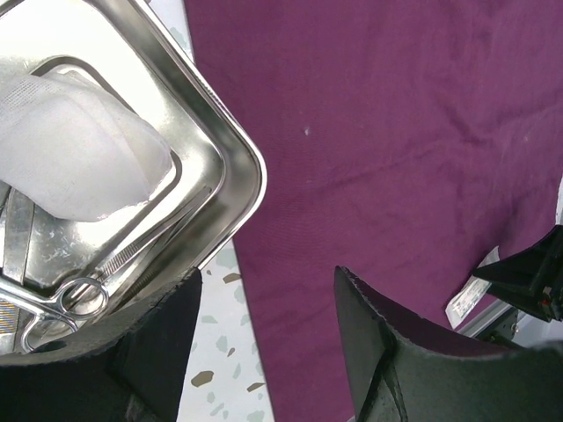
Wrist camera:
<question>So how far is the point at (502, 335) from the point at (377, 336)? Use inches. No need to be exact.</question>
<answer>~27in</answer>
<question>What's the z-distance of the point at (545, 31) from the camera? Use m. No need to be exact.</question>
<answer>The depth is 0.43m.</answer>
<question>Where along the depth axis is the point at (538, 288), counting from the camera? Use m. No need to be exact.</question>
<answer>Depth: 0.41m.</answer>
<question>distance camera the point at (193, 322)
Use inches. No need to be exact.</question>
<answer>It's about 5in away.</answer>
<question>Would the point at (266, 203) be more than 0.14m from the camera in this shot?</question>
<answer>Yes</answer>
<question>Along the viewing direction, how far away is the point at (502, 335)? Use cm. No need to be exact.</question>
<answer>61cm, roughly.</answer>
